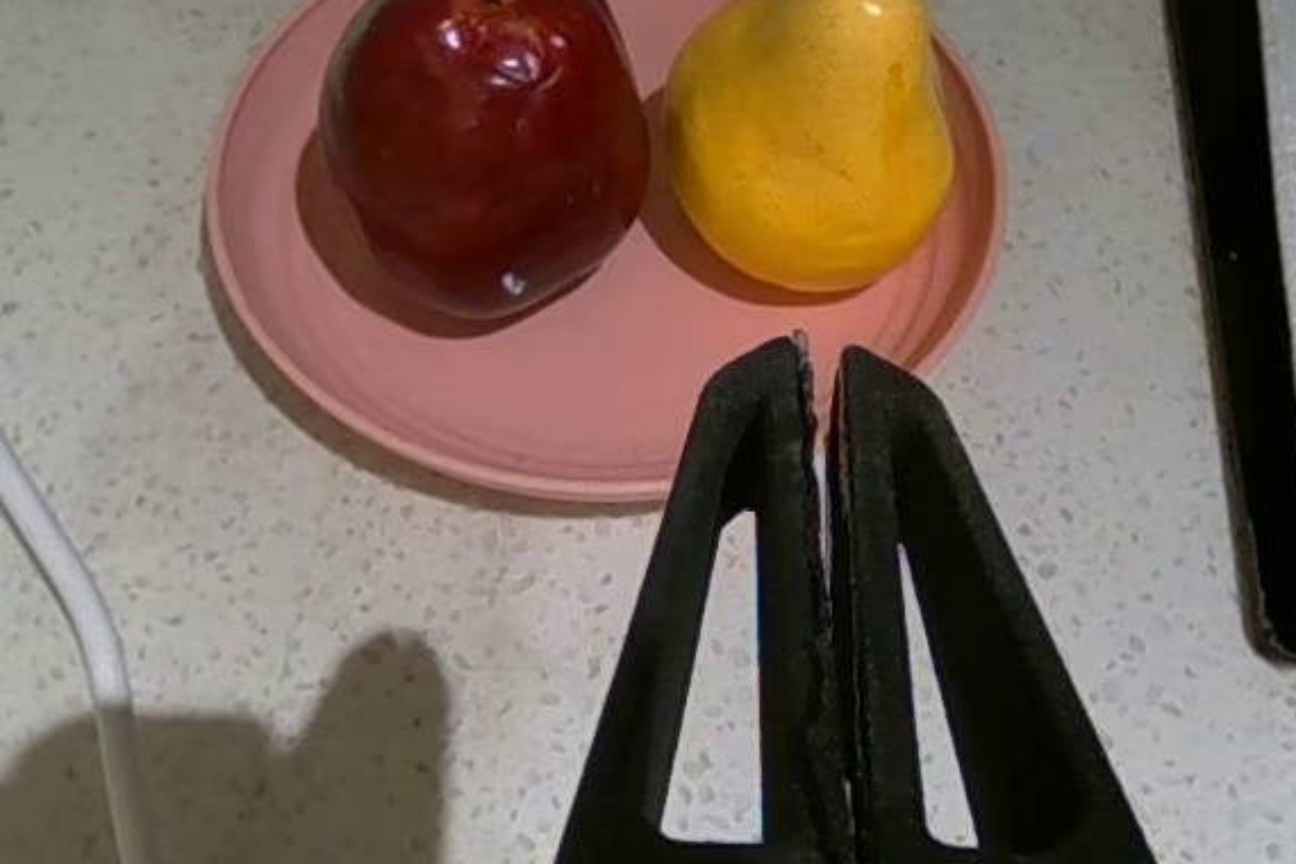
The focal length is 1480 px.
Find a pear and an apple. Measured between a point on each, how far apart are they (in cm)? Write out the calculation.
Pear: pixel (810, 153), depth ≈ 32.6 cm
Apple: pixel (487, 153), depth ≈ 31.0 cm
Gap in the image plane ≈ 6.9 cm
Depth gap = 32.6 − 31.0 = 1.6 cm
Straight-line distance = √(gap in the image plane² + depth gap²) = √(6.9² + 1.6²) = 7.1 cm
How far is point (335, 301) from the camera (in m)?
0.35
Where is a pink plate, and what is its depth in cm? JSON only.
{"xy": [537, 403], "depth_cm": 34.0}
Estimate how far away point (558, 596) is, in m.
0.32
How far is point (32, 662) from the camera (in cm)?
30.6
